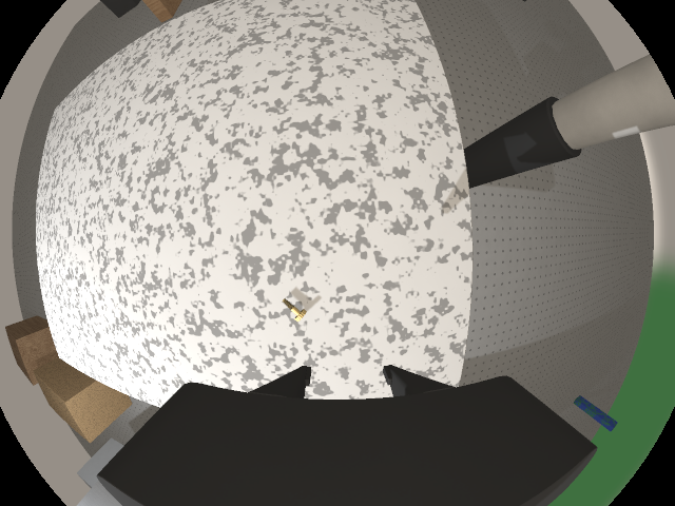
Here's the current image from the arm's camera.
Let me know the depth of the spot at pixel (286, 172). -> Somewhere near 7.3 in.
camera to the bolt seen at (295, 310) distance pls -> It's roughly 7.4 in from the lens.
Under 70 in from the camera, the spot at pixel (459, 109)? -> Yes
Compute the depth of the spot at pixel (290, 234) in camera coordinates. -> It's about 7.5 in away.
